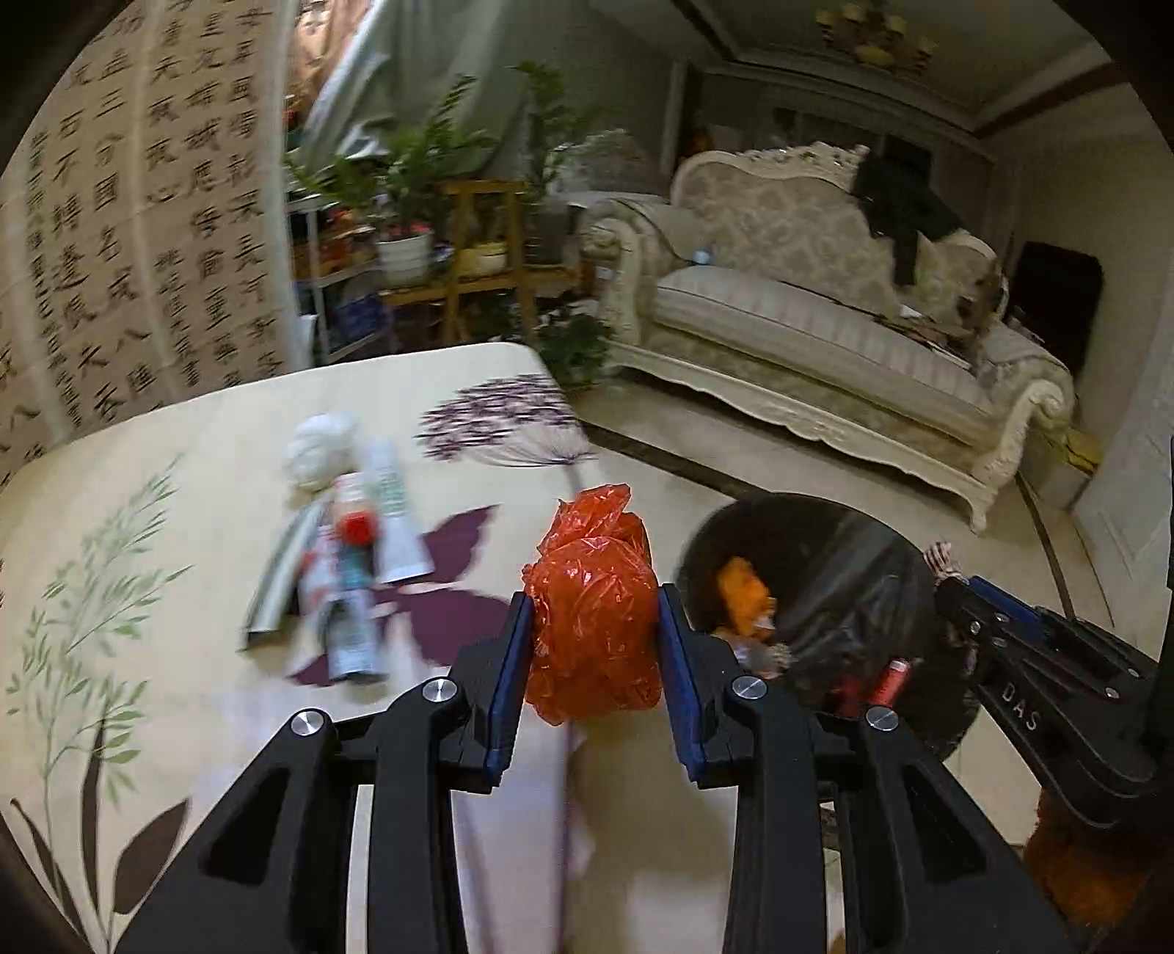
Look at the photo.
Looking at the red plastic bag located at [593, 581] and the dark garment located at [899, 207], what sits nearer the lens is the red plastic bag.
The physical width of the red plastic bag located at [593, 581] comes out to 3.1cm.
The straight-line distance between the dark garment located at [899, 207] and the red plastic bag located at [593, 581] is 213.6cm.
